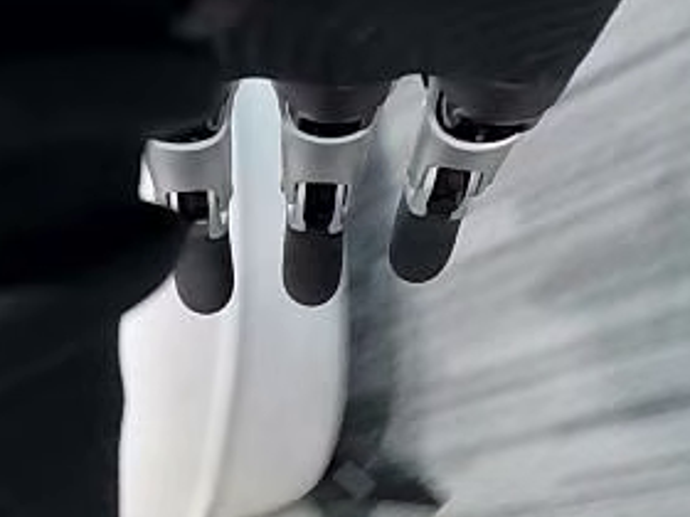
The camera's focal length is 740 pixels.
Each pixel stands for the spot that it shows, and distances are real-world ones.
the spot at 624,358 / the spot at 309,124 distance: 21 in
distance from camera to the spot at 407,262: 7 in
range to the spot at 580,424: 25 in
depth of the spot at 309,124: 5 in
further back: the spot at 188,176 or the spot at 624,358: the spot at 624,358
